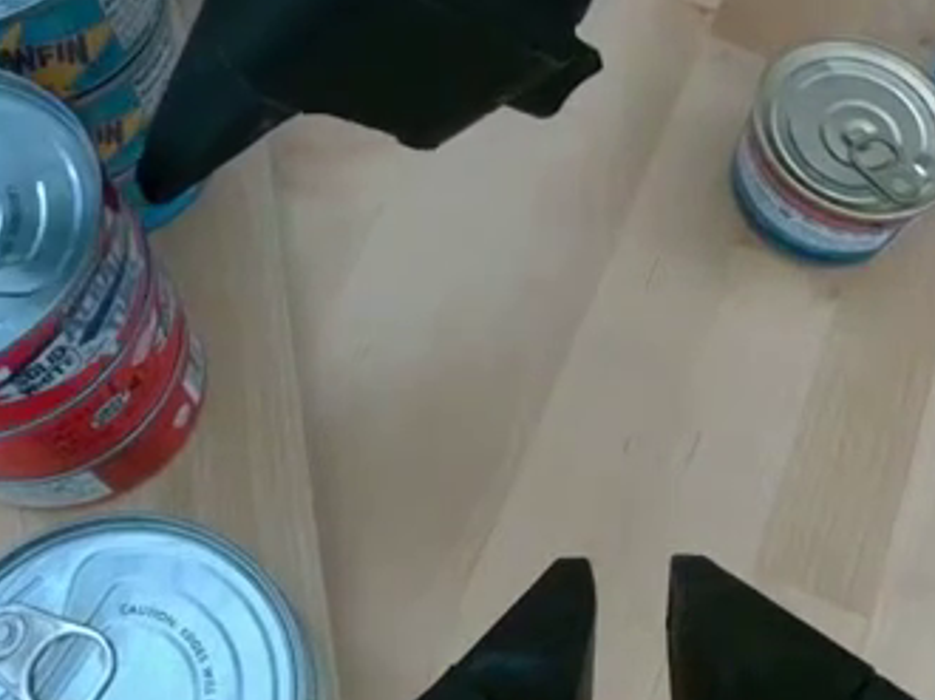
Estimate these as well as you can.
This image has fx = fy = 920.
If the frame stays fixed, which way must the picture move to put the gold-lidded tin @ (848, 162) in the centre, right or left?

left

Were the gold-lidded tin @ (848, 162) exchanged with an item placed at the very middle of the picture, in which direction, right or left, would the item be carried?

right

